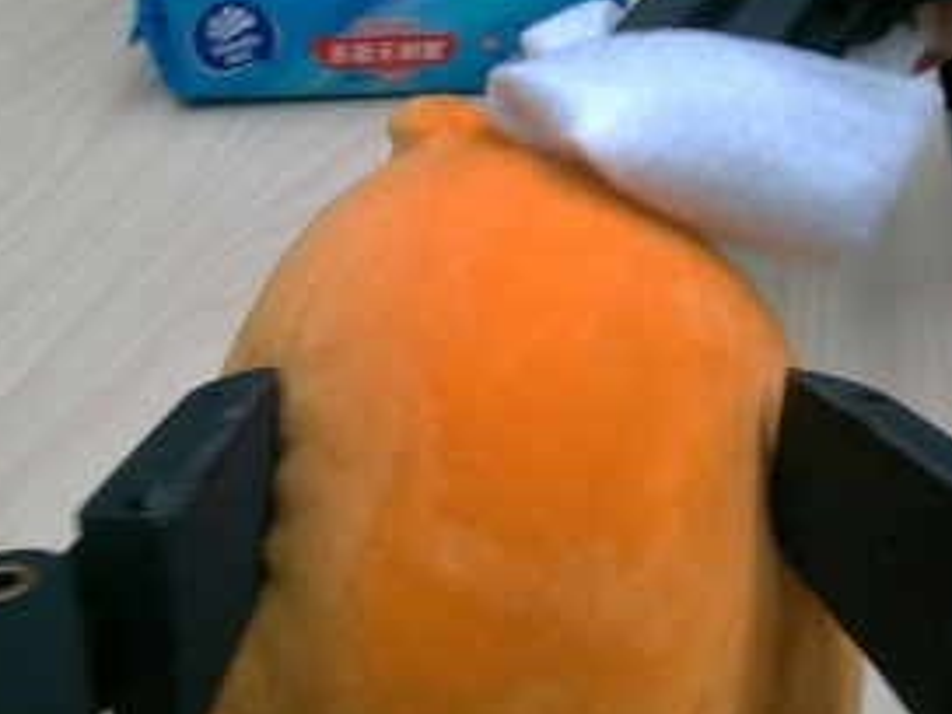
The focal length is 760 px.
From the lens, the orange plush toy is about 0.08 m away.
A gripper closing on the white wipe needs an opening of about 0.03 m.
Out of the blue wipes pack and the white wipe, the one further from the camera is the blue wipes pack.
The longest measurement of the white wipe is around 0.06 m.
